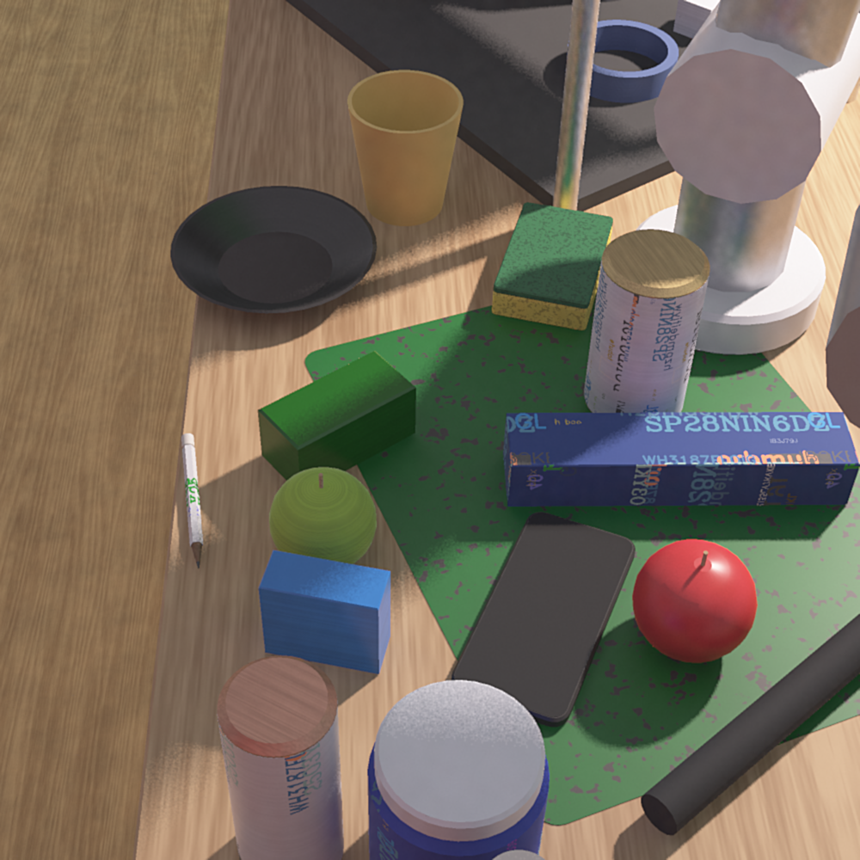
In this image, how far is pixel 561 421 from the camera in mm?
896

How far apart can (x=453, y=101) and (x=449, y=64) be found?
182 mm

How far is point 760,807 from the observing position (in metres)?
0.751

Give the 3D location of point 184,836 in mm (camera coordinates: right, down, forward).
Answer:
(-125, 207, 733)

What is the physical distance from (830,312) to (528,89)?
33.6cm

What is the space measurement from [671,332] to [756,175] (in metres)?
0.117

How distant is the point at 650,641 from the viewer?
0.799m

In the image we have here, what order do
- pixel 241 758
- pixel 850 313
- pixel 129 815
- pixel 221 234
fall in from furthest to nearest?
pixel 129 815 → pixel 221 234 → pixel 241 758 → pixel 850 313

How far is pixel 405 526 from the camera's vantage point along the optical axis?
88.2 centimetres

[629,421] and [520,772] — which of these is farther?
[629,421]

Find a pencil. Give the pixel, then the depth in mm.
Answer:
(192,496), 887 mm

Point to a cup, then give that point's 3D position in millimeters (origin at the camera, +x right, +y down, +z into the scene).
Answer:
(404, 157), at (-18, -197, 1041)

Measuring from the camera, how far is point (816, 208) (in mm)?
1122

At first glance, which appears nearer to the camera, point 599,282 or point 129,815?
point 599,282

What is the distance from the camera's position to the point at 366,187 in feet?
3.560

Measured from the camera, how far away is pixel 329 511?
32.18 inches

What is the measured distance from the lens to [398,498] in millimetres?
898

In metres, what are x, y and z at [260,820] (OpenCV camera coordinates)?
(-0.078, 0.178, 0.658)

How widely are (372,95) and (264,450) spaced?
0.320 metres
